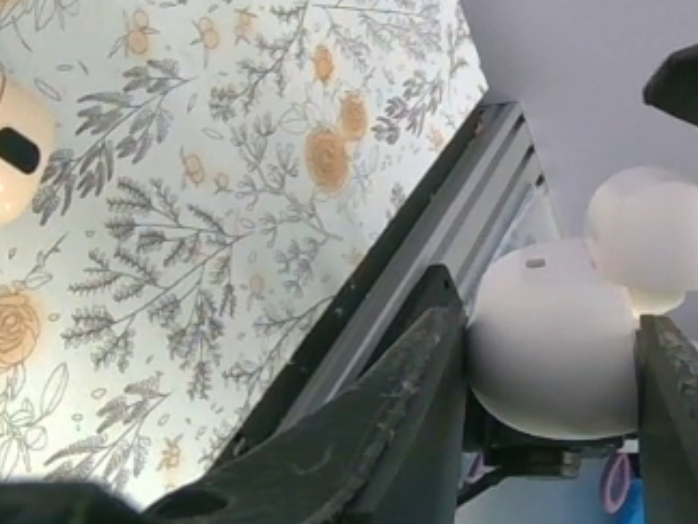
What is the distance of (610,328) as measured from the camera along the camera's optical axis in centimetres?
12.9

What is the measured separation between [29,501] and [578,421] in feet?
0.347

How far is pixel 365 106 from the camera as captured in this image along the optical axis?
0.585 meters

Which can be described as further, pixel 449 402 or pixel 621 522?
pixel 621 522

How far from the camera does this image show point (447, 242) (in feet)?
2.147

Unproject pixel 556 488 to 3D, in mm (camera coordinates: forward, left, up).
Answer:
(783, -178, -194)

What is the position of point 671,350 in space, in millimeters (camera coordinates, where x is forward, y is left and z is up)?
(116, -42, -12)

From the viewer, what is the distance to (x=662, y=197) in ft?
0.440

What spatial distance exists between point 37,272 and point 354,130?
0.237m

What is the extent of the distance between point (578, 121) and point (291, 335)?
378 mm

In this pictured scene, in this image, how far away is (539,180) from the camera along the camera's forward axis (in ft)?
2.657

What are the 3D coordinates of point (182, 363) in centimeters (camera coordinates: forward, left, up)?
(44.4, 7.1, -4.5)

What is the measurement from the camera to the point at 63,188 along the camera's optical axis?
15.71 inches

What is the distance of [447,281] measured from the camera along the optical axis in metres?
0.634

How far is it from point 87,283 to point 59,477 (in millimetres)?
75

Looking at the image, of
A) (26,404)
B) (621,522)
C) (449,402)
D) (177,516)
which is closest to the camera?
(177,516)

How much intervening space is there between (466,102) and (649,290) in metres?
0.587

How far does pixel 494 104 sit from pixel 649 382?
0.694 m

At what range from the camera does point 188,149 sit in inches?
17.97

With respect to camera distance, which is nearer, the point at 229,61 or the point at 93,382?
the point at 93,382

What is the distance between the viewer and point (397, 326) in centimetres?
58.4

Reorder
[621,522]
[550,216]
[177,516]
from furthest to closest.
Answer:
1. [621,522]
2. [550,216]
3. [177,516]

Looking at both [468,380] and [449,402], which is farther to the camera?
[468,380]
